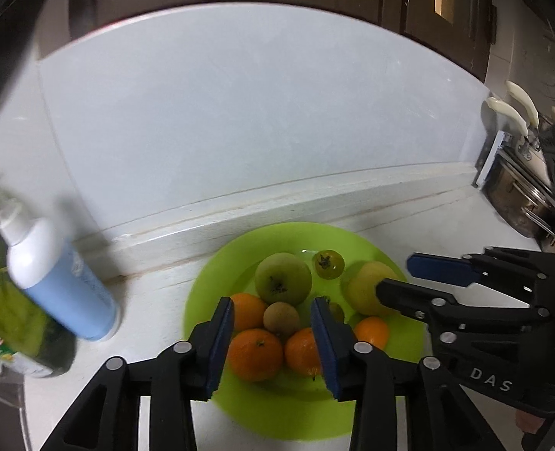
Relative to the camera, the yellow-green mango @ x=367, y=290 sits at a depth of 17.9 centimetres.
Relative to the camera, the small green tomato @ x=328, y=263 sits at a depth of 21.8 centimetres.
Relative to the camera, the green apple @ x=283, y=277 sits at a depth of 18.6 centimetres.
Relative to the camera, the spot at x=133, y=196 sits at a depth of 19.3 centimetres.
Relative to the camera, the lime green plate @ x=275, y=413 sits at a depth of 13.2 centimetres.
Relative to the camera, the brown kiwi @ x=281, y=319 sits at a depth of 16.7 centimetres.
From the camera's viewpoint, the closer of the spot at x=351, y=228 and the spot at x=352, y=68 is the spot at x=352, y=68.
